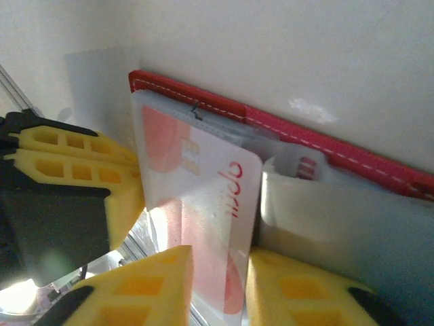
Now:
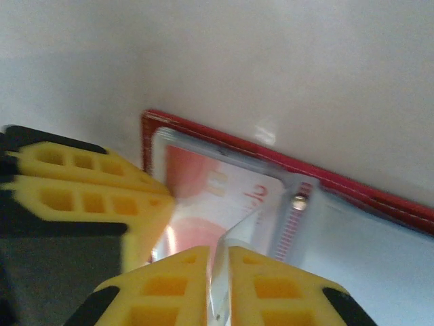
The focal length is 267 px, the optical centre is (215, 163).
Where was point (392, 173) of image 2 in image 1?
out of view
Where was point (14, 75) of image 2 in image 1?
[52, 49]
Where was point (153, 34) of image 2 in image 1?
out of view
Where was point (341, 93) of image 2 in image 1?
[350, 10]
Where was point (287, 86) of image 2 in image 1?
[272, 14]
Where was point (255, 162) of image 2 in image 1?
[237, 131]
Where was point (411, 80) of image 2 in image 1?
out of view
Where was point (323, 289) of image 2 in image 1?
on the gripper
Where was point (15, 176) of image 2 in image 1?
moved
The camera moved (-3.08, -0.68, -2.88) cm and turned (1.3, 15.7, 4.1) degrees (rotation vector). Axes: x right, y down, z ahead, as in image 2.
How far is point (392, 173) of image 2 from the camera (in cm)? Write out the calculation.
In image 1: out of view, so can't triangulate
Depth ≈ 8.6 cm
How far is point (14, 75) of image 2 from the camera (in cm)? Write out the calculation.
In image 1: (52, 49)
Lens distortion: small
Corrected for the turn = (52, 49) rotated by (-1.3, -15.7, -4.1) degrees = (-80, 46)
Shift in x = -80 - 14 = -94 px
Pixels from centre = -80 - 215 = -295 px
Depth = (focal length · move right - pixels from centre · move ahead) / shift = (267 · (-3.08) - (-295) · (-2.88)) / (-94) = (-822.36 - 849.6) / (-94) = -1671.96 / (-94) = 17.8 cm
